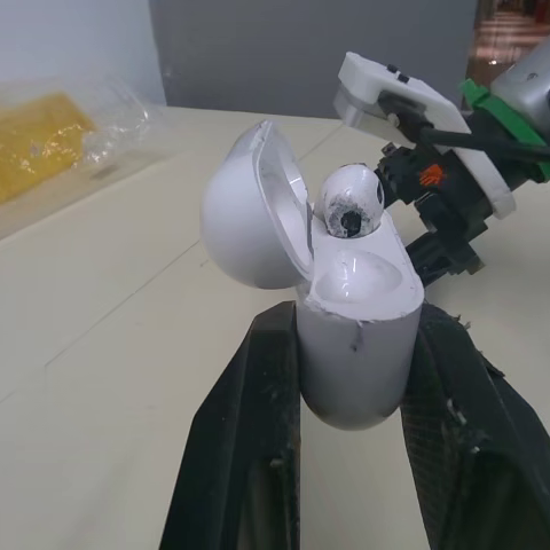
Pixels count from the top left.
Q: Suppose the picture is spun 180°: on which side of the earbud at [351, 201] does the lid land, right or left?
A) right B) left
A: A
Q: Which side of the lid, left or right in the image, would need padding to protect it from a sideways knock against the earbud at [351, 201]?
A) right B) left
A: A
